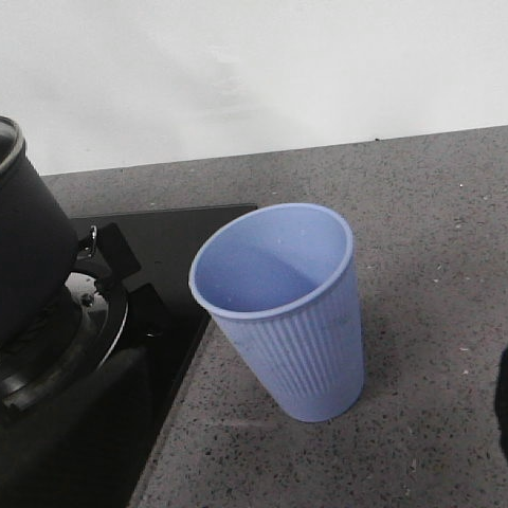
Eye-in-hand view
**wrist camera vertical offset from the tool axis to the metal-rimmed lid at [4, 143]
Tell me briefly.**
Target offset 1.3 cm up.

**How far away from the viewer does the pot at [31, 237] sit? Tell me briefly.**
Approximately 31.6 cm.

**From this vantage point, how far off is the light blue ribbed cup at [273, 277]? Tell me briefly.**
Somewhere near 29.9 cm.

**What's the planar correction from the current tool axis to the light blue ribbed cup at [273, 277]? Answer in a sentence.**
It's 3.0 cm left and 5.3 cm down.

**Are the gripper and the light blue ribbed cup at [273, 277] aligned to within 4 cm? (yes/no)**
no

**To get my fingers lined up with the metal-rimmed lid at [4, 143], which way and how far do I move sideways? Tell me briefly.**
20.5 cm left.

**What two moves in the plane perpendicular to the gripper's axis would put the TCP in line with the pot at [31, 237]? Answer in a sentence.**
The gripper should go 17.7 cm left and 3.7 cm down.

